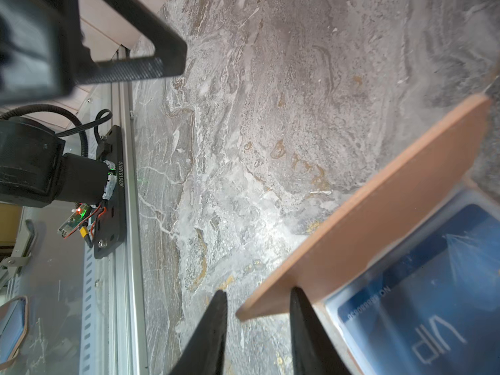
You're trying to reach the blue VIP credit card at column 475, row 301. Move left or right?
Right.
